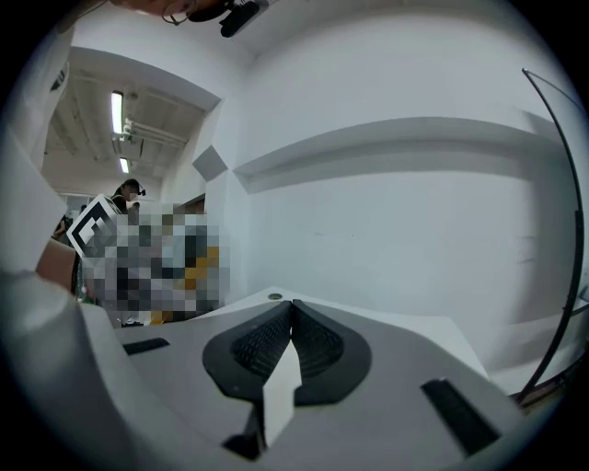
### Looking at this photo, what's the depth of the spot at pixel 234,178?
91.0 cm.

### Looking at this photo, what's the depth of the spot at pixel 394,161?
53.3 cm.

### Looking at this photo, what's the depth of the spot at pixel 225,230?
87.9 cm.

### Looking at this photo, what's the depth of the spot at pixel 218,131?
76.7 cm.

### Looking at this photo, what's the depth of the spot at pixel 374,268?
57.5 cm.

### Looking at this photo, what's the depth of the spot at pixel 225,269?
89.4 cm.

